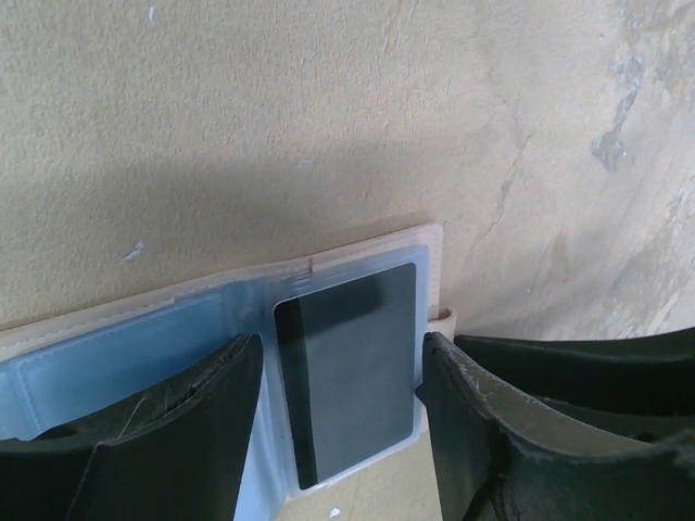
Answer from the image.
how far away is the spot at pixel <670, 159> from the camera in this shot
The spot at pixel <670, 159> sits 283 mm from the camera.

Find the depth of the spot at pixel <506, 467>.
From the viewpoint of this photo, the spot at pixel <506, 467> is 64 mm away.

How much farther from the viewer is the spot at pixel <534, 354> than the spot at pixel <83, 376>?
The distance from the camera to the spot at pixel <534, 354> exceeds that to the spot at pixel <83, 376> by 59 mm.

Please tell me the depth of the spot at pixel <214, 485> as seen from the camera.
Judging by eye, the spot at pixel <214, 485> is 101 mm from the camera.

